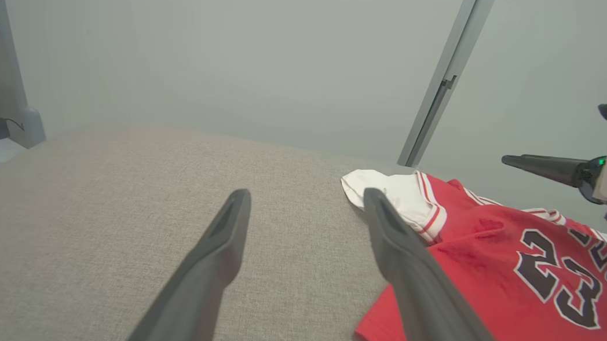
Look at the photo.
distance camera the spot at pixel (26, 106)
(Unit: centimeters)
About 68.0 cm from the camera.
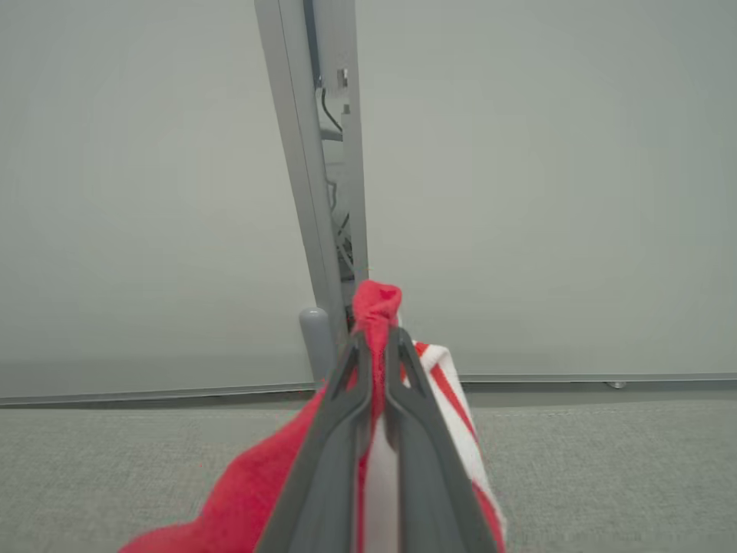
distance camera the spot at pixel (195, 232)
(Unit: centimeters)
About 42.6 cm from the camera.
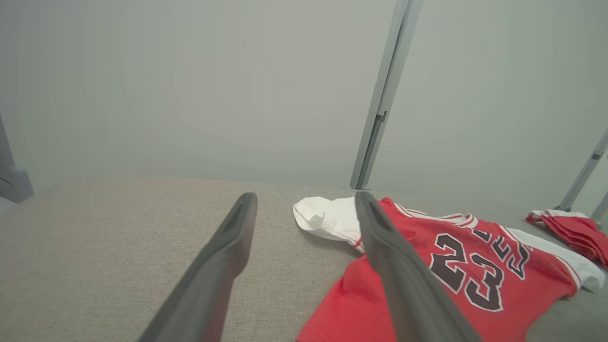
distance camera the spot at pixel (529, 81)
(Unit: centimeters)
About 77.6 cm from the camera.
